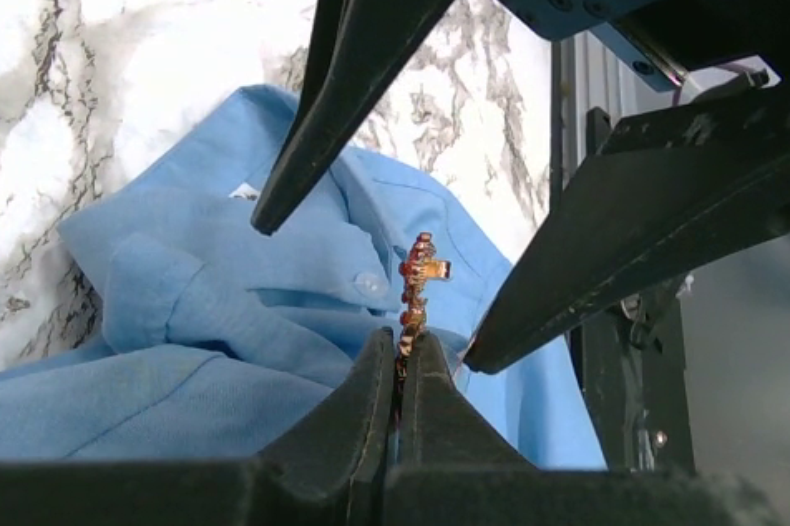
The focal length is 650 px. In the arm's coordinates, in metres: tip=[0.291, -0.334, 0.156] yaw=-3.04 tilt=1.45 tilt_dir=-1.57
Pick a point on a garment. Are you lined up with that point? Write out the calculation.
Garment: pixel (233, 324)
Where the gripper would land if lowered straight down: (186, 461)
Gap right in the picture ≈ -0.026 m, after correcting for the viewing angle (in raw pixels, the point is right of the landing spot)
Gap up in the picture ≈ 0.014 m
Picture right, in the arm's axes = (cos(yaw), sin(yaw)) = (cos(-3.04), sin(-3.04)) = (-0.995, -0.101)
Picture up, in the arm's axes = (-sin(yaw), cos(yaw)) = (0.101, -0.995)
Move = gap right × picture right + gap up × picture up = -0.026 × (-0.995, -0.101) + 0.014 × (0.101, -0.995) = (0.027, -0.011) m
New position = tip + move = (0.291, -0.334) + (0.027, -0.011) = (0.318, -0.345) m
Distance to move = √(0.027² + (-0.011)²) = 0.029 m
Lined up (within 0.02 m)? 0.029 ≥ 0.02, so no
